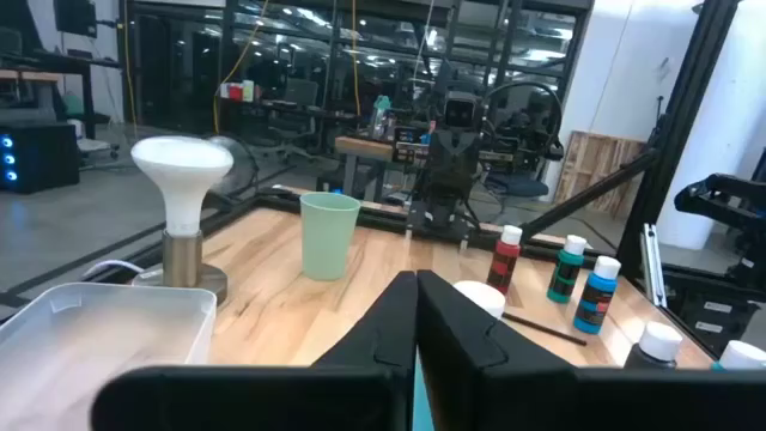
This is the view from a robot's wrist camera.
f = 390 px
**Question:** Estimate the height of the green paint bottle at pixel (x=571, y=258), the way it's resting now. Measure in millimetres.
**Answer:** Approximately 95 millimeters.

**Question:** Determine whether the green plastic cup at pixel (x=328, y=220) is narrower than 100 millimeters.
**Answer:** Yes.

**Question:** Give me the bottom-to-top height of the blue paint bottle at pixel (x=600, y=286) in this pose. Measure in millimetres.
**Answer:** Approximately 98 millimeters.

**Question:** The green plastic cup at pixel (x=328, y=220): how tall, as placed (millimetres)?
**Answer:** Approximately 106 millimeters.

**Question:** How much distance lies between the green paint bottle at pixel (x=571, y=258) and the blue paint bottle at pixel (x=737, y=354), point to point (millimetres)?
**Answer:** Approximately 250 millimeters.

